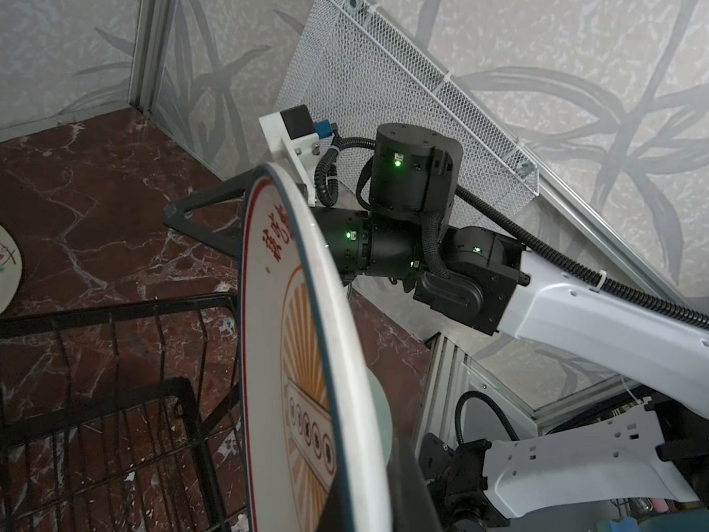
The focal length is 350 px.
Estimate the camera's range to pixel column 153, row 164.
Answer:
Its depth is about 60.6 cm.
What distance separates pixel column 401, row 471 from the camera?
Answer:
Approximately 8.0 cm.
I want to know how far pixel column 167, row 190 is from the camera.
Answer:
About 59.0 cm from the camera.
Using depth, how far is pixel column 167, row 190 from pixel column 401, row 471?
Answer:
About 61.9 cm, straight-line.
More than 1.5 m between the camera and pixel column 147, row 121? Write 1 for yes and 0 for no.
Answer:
0
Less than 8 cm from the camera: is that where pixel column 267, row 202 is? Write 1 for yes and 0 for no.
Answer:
0
